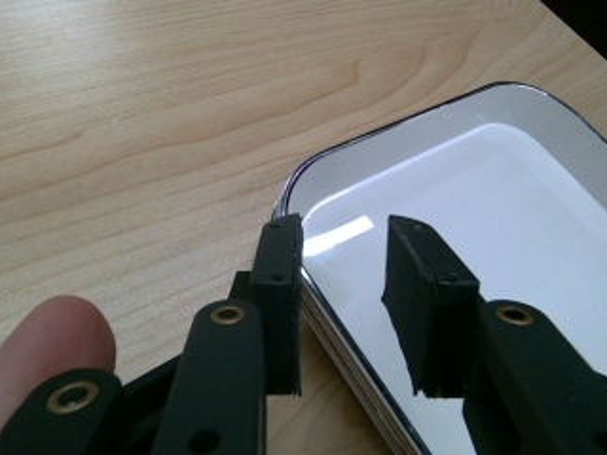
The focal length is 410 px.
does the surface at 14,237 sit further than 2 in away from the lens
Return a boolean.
True

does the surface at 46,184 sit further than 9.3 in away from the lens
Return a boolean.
False

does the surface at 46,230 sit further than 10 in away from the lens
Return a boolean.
False

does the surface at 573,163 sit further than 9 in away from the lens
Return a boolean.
False

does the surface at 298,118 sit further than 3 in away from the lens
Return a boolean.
True

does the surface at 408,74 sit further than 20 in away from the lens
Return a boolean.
False

